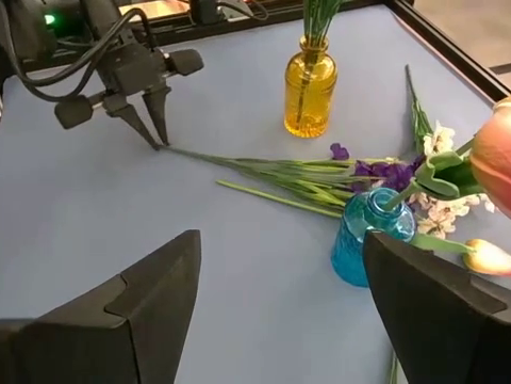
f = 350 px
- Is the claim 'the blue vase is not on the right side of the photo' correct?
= no
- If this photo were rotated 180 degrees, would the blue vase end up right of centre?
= no
